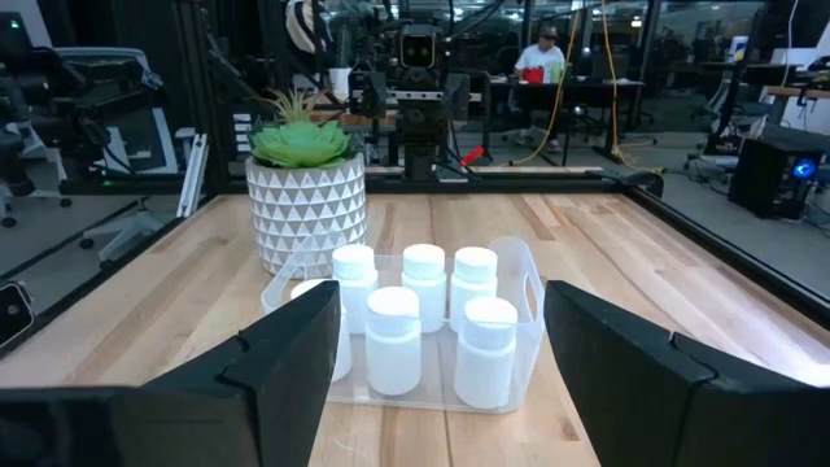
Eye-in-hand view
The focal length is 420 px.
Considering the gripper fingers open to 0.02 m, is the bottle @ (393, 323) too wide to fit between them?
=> Yes.
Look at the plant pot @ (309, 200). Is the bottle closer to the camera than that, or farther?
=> closer
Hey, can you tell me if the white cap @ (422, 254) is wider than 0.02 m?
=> Yes.
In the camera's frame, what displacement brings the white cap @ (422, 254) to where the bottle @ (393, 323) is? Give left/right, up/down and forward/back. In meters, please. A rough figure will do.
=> 0.02 to the left / 0.04 down / 0.09 back
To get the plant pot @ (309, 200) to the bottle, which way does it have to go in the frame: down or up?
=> down
